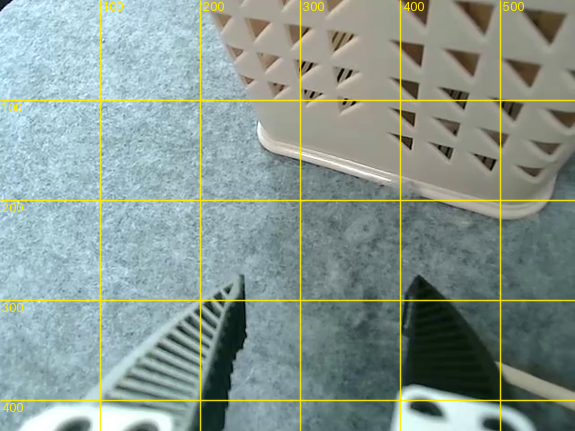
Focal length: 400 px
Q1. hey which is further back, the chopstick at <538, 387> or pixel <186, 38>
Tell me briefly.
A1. Probably pixel <186, 38>.

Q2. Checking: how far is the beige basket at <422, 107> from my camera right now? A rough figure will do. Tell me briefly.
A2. Close to 0.14 meters.

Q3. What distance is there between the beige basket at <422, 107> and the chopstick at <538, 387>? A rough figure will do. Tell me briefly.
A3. Around 0.11 meters.

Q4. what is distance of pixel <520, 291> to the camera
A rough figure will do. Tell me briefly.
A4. Depth: 0.16 meters.

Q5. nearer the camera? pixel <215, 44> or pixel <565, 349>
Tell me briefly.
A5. Going with pixel <565, 349>.

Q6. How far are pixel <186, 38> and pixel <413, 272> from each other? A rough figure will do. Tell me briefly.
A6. 0.21 meters

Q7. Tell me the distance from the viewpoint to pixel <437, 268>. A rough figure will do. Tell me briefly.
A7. Roughly 0.17 meters from the viewpoint.

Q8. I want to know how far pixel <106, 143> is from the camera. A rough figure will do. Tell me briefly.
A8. 0.25 meters from the camera.

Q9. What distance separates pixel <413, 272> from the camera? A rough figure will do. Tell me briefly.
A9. It's roughly 0.17 meters from the lens.

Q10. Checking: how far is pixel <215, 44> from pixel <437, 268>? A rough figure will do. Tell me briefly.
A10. Estimated: 0.20 meters.

